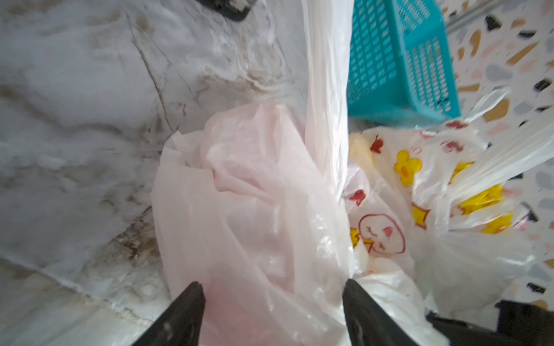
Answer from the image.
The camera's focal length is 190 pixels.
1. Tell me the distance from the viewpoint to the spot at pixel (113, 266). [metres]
The depth is 0.13m.
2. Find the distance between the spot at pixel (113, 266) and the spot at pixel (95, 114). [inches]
4in
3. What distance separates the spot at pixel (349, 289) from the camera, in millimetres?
Around 84mm.
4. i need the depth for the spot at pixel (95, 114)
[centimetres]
Roughly 13cm.
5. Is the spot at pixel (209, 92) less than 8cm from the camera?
no
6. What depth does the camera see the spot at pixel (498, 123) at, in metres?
I'd say 0.54m.
